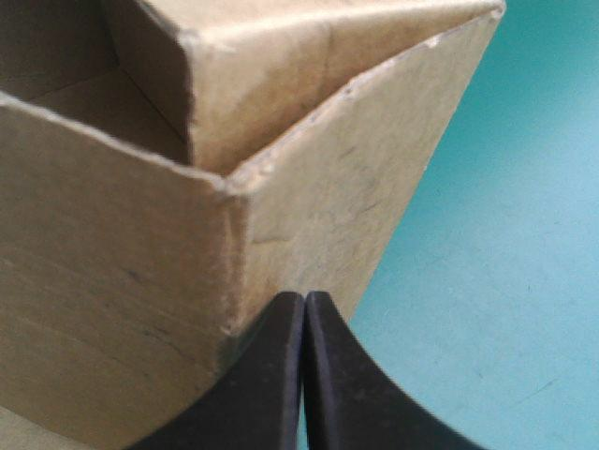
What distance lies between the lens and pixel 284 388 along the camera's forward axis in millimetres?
76

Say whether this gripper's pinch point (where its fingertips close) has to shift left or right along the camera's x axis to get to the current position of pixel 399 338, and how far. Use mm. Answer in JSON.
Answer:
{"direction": "right", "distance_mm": 54}

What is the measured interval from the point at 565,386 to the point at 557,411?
0.01 meters

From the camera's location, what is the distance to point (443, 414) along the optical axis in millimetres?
235

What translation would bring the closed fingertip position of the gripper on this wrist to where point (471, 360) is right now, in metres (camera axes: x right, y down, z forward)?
(0.092, 0.053, 0.129)

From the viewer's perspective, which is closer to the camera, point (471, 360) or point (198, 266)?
point (198, 266)

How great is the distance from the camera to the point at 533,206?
0.31 meters

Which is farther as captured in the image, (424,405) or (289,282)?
(424,405)

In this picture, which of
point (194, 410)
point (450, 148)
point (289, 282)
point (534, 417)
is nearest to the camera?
point (194, 410)

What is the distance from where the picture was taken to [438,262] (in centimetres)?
28.4

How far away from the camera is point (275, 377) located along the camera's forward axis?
79 mm

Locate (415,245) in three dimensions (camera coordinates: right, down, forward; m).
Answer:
(0.073, 0.026, 0.291)

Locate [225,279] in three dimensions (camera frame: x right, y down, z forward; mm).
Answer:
(-15, 15, 93)

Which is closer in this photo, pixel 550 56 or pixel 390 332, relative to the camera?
pixel 390 332

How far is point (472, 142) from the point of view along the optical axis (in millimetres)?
341

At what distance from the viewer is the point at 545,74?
0.39m

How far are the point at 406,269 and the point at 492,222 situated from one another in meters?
0.07

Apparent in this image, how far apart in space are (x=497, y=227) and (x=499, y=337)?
74 mm

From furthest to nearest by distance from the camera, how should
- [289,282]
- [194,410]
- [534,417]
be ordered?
[534,417]
[289,282]
[194,410]

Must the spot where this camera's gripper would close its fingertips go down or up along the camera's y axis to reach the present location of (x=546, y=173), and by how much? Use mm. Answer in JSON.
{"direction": "up", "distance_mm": 53}

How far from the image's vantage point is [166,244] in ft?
0.30

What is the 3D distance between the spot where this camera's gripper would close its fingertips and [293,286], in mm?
12

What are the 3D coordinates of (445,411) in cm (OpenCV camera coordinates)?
(7.4, 10.5, 23.6)

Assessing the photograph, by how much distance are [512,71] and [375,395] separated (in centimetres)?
38.0

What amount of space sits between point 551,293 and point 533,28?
0.863 feet

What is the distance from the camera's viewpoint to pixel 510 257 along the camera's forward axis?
0.948ft
